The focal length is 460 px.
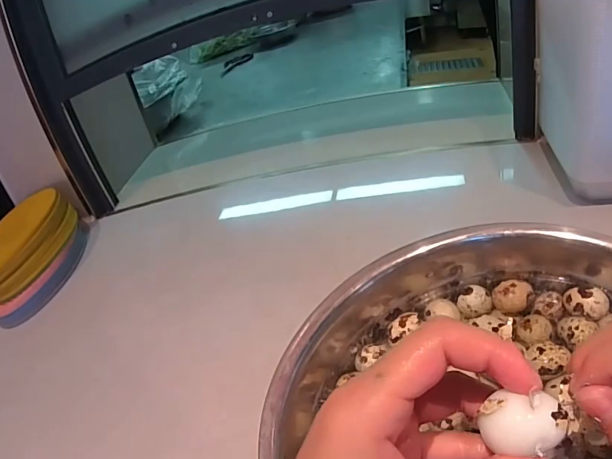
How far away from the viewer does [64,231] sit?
64.0 centimetres

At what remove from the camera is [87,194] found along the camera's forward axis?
2.416 feet

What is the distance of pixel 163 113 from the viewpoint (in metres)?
1.01

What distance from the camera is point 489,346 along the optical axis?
0.13 m

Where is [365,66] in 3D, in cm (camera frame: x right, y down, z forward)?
(12.2, -39.9, 105.8)

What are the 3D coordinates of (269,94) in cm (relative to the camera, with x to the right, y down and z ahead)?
(-10.3, -32.5, 107.1)

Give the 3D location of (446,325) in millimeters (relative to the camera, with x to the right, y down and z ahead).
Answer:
(42, 29, 131)

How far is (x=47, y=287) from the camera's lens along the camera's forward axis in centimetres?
61.1

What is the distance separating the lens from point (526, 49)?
0.48m

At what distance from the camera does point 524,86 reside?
51.4cm

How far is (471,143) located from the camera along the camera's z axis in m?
0.59

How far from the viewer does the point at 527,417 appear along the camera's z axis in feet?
0.39
